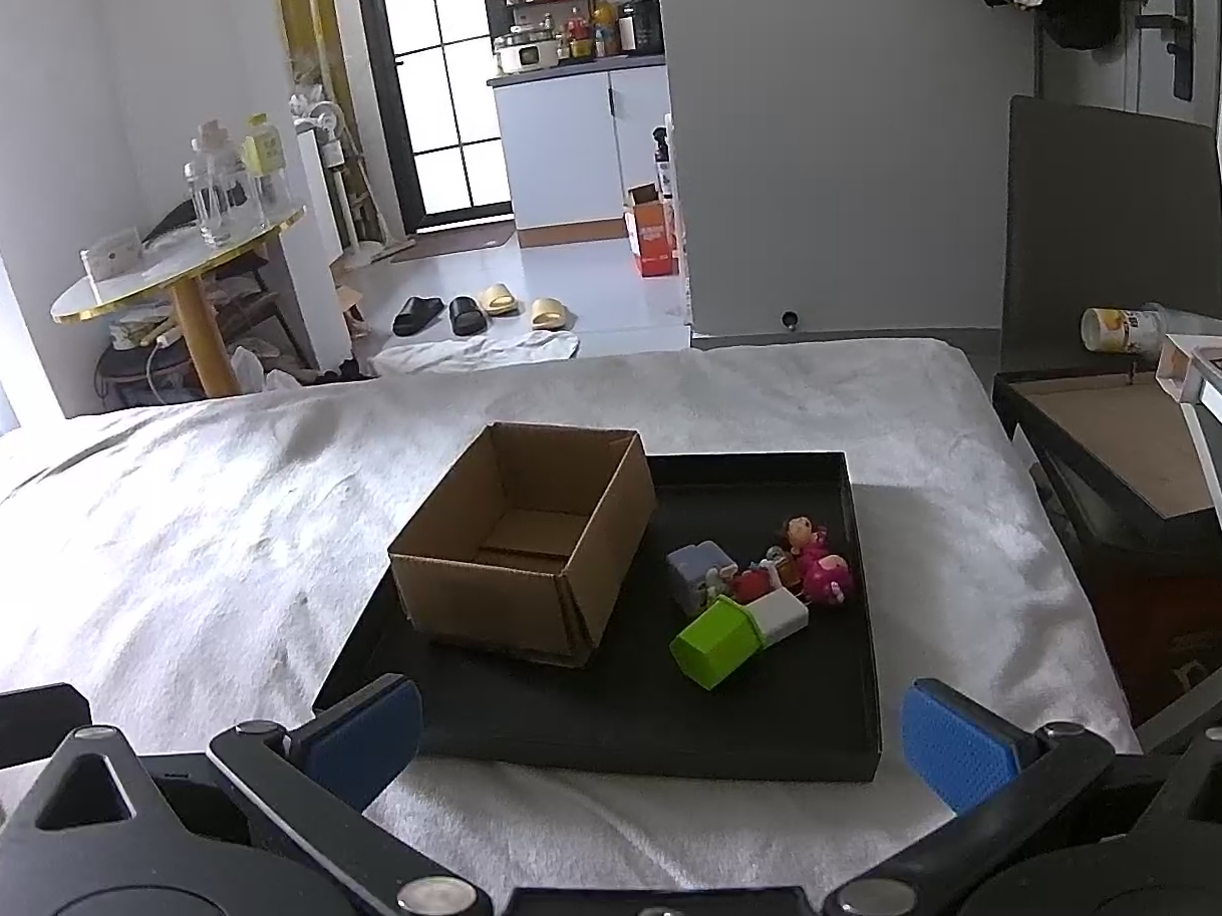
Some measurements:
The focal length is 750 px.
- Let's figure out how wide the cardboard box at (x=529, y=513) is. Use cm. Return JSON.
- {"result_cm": 18.2}
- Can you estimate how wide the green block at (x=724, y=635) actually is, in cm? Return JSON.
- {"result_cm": 6.1}
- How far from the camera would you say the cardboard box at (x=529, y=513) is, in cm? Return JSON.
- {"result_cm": 70.9}
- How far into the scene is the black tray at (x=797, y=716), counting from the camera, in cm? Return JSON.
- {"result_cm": 50.3}
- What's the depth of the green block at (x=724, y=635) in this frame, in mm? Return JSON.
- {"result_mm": 518}
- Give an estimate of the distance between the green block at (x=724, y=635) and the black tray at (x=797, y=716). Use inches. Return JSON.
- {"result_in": 3.0}
